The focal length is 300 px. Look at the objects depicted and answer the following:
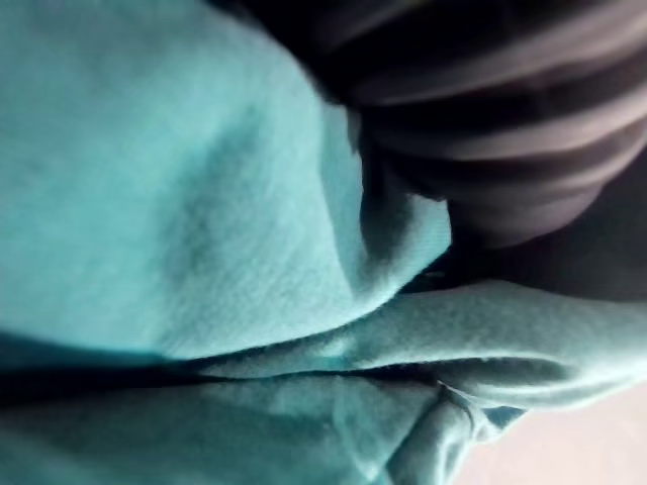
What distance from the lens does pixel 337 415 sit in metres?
0.071

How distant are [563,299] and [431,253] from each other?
3.5 cm

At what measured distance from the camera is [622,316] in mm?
69

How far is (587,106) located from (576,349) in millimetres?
51

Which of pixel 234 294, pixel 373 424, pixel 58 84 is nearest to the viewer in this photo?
pixel 58 84

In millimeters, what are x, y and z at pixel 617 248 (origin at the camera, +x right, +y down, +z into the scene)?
(67, -1, 71)

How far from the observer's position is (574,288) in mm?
74

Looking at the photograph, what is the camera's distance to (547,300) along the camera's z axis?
73mm

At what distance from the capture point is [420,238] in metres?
0.064

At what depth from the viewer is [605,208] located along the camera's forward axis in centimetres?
7.2

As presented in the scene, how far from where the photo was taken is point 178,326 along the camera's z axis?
51mm

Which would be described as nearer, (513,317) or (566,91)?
(566,91)

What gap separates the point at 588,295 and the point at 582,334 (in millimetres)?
11

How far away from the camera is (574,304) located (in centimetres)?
7.1

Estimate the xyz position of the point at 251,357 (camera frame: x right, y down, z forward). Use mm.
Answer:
(-17, 22, 64)

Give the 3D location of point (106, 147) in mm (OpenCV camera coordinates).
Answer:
(-27, -13, 36)

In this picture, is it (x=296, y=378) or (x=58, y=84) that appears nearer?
(x=58, y=84)

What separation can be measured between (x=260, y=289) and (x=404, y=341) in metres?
0.033

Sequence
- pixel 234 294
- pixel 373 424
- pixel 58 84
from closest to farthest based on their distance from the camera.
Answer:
pixel 58 84
pixel 234 294
pixel 373 424

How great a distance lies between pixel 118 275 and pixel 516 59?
62 millimetres

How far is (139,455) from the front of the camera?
0.163 feet

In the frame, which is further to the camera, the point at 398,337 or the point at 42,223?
the point at 398,337
